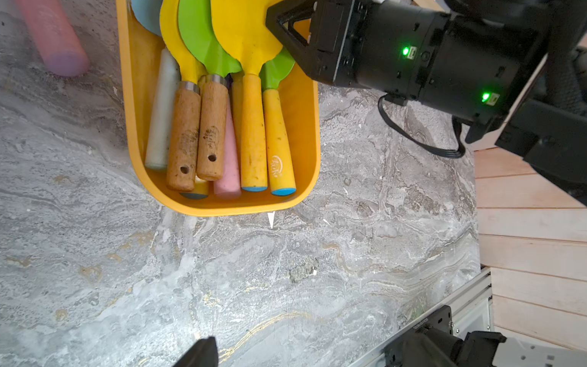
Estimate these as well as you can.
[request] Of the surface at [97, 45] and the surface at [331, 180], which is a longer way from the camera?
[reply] surface at [331, 180]
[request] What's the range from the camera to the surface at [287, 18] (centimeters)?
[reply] 22.9
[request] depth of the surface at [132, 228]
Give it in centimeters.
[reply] 23.5
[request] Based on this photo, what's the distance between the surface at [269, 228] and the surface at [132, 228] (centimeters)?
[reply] 13.3
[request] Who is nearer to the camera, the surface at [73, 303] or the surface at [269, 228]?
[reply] surface at [73, 303]
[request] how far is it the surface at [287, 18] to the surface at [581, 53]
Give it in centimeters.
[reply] 20.0
